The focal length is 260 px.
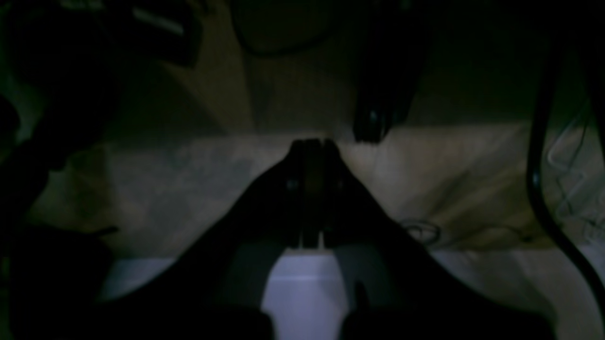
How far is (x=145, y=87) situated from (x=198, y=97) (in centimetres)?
12.1

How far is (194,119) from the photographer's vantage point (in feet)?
2.149

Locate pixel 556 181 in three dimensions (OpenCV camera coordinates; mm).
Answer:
(769, 26, 782)

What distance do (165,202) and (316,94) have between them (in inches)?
25.52

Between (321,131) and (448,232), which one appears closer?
(321,131)

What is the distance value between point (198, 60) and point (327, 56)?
278 mm

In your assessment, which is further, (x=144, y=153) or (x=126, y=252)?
(x=126, y=252)

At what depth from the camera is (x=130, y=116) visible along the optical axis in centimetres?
65.2

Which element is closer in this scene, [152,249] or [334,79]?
[334,79]

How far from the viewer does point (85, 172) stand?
0.789 m

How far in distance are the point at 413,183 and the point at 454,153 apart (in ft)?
0.477

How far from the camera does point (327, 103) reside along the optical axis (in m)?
0.618

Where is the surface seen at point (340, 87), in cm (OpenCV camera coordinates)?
(7.6, -19.6, 59.2)

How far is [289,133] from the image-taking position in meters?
0.678

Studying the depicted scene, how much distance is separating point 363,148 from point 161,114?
53.3cm

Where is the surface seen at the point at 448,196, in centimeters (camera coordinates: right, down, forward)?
(46.4, 7.7, 84.2)

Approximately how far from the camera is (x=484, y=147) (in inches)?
27.70

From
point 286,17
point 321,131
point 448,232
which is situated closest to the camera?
point 286,17

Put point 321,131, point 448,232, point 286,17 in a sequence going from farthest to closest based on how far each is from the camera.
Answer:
point 448,232, point 321,131, point 286,17

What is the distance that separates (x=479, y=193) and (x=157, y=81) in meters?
0.979

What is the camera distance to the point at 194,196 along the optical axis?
855 millimetres

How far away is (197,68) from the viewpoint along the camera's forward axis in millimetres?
564

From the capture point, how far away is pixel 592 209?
2.845 ft
